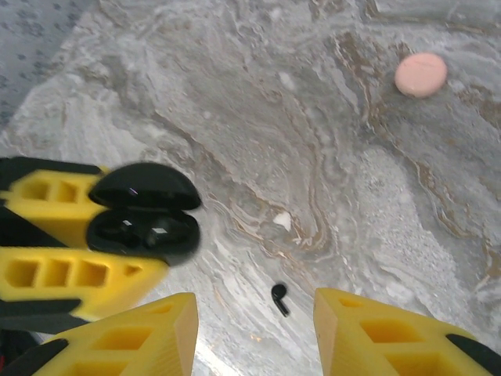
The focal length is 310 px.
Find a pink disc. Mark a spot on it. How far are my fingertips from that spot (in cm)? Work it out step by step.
Where the fingertips would meet: at (255, 304), depth ≈ 9.3 cm
Pink disc: at (421, 72), depth ≈ 31.9 cm
Forward = object depth - fingertip depth = 31.9 - 9.3 = 22.6 cm
Right of the fingertips ≈ 17.8 cm
Down from the fingertips ≈ -15.8 cm
Total distance = √(forward² + right² + down²) = √(22.6² + 17.8² + (-15.8)²) = 32.8 cm
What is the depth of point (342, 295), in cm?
8.3
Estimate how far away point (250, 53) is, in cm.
41.9
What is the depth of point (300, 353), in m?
0.30
